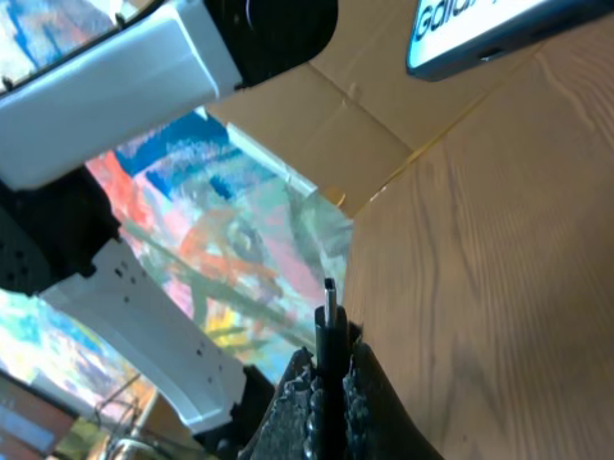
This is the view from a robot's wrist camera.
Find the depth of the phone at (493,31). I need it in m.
approximately 0.068 m
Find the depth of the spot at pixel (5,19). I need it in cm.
approximately 81.4 cm
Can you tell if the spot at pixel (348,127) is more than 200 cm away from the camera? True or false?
false
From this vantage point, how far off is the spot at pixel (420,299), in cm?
approximately 53.1 cm
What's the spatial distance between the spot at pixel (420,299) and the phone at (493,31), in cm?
approximately 49.2 cm
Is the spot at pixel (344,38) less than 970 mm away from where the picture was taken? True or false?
true
